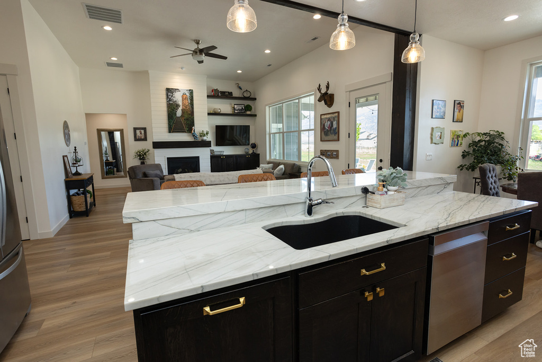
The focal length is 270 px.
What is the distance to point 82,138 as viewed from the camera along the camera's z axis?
259 inches

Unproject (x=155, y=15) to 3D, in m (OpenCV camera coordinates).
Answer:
(-1.73, -2.47, 3.97)

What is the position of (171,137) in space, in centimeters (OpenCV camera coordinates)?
(-281, -124, 746)

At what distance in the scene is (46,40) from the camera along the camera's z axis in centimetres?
426

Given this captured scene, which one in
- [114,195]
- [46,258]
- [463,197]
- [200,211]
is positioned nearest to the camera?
[200,211]

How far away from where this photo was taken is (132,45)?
523 cm

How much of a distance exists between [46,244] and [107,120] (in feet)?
18.7

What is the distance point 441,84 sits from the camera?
415 cm

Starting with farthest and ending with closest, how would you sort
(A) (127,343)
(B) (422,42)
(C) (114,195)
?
1. (C) (114,195)
2. (B) (422,42)
3. (A) (127,343)

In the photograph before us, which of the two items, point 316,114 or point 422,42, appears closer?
point 422,42

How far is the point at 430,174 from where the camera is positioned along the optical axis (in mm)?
2594

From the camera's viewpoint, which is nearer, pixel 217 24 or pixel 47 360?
pixel 47 360

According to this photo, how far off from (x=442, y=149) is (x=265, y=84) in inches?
202

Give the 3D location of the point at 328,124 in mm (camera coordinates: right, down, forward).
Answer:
(1179, -1141, 5395)

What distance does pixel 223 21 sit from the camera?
421 centimetres

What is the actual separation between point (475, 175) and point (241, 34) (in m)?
4.96

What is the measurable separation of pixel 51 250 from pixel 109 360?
2455mm

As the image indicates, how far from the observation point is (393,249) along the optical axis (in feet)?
4.17

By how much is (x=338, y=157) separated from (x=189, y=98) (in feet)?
15.3

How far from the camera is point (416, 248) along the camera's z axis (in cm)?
136

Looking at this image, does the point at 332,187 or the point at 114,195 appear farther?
the point at 114,195

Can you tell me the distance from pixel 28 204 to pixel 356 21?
5023mm

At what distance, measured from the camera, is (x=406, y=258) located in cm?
133
